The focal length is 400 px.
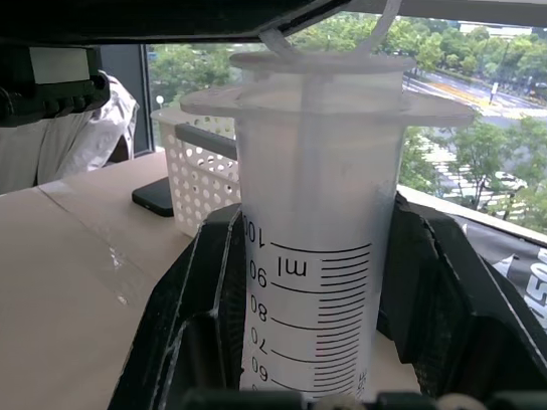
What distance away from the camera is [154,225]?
0.418 m

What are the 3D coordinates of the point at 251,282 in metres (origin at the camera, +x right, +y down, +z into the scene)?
(-0.005, 0.018, 0.094)

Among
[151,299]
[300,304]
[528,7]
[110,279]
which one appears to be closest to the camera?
[151,299]

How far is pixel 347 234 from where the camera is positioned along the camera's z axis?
0.269ft

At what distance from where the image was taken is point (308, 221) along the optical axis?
0.081 m

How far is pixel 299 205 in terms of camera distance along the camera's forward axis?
0.080m

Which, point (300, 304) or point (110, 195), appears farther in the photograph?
point (110, 195)

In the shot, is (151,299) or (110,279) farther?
(110,279)

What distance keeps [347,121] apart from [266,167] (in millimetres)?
19

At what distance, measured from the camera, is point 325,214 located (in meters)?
0.080

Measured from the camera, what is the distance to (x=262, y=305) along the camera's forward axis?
93 mm

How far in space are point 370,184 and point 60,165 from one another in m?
0.832

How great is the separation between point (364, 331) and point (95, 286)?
0.974ft

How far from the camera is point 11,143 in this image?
823 mm

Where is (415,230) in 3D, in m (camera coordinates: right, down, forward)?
(0.028, 0.005, 0.078)

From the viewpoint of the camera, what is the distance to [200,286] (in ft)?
0.221

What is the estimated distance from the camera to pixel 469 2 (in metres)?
0.488

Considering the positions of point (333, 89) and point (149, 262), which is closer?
point (333, 89)

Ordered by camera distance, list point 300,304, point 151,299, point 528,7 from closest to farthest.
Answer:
point 151,299
point 300,304
point 528,7

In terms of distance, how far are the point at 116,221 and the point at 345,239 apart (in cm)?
39.1

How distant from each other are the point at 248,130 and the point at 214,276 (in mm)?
32

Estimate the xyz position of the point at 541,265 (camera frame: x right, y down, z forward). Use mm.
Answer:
(211, 48, 312)
